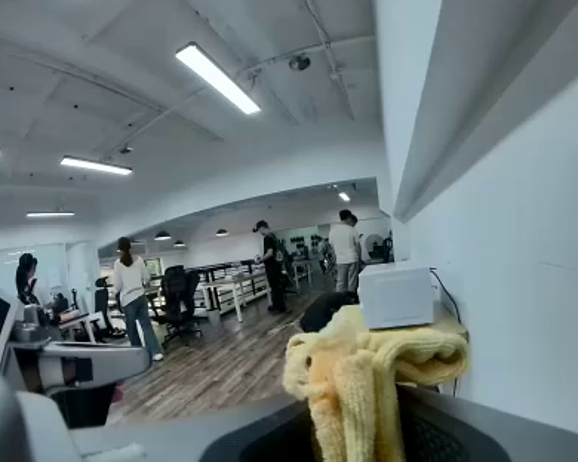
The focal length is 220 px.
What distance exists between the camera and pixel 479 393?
0.450 metres

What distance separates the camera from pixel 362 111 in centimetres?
317.0

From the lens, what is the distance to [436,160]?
3.040 ft

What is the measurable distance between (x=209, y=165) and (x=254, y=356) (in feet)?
11.800

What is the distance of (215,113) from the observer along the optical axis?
11.764 ft

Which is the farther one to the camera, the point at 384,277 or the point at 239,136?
the point at 239,136

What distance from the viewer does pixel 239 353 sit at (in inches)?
99.65

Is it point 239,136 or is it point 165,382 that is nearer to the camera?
point 165,382

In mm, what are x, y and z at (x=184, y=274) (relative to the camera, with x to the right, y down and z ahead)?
(-1596, 601, 3411)

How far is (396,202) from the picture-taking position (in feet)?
6.303

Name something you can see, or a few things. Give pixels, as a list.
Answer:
- yellow cloth (357, 413)

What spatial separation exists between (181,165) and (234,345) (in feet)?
12.523

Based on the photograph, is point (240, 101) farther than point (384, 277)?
Yes

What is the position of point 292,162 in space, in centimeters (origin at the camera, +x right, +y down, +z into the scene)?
(3.4, -113.2, 380.5)

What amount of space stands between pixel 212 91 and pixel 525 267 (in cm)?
371.2

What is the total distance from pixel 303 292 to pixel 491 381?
4.799 m

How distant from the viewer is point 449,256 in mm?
857

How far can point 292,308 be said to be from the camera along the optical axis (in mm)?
4114
